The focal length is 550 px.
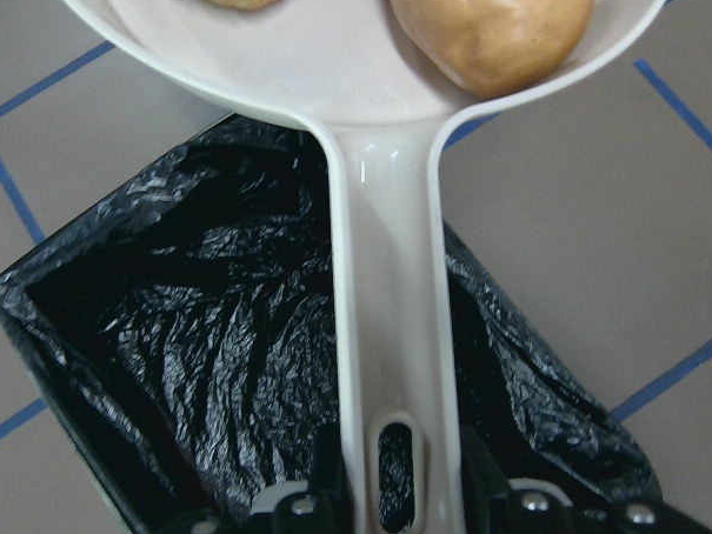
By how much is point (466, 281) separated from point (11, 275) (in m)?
0.26

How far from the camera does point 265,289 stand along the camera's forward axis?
39.3 centimetres

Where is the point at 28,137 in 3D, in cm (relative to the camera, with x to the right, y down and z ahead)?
(-27.1, -10.8, 45.0)

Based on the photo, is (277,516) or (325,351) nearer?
(277,516)

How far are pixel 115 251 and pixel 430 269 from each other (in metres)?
0.25

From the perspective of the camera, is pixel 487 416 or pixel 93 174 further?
pixel 93 174

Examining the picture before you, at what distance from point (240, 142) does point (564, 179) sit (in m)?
0.25

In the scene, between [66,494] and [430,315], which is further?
[66,494]

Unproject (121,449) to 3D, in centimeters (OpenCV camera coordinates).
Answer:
(-13.8, 10.8, 32.2)

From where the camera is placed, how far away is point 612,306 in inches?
15.65

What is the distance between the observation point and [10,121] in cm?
45.4

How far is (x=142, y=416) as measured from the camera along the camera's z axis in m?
0.36

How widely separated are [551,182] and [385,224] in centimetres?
30.3

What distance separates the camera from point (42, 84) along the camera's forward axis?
460mm

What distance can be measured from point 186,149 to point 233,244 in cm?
8.1

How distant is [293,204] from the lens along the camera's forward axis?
14.48 inches

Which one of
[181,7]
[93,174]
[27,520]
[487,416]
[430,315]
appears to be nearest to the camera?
[430,315]

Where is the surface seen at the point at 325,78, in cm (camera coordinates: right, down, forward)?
(-1.2, -7.5, 21.6)

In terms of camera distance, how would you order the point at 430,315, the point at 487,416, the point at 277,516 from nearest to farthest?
1. the point at 277,516
2. the point at 430,315
3. the point at 487,416

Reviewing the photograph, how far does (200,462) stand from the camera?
37.8 centimetres

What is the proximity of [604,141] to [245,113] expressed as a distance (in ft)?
1.14

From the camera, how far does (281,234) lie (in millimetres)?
381

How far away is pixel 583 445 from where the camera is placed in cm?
27.4
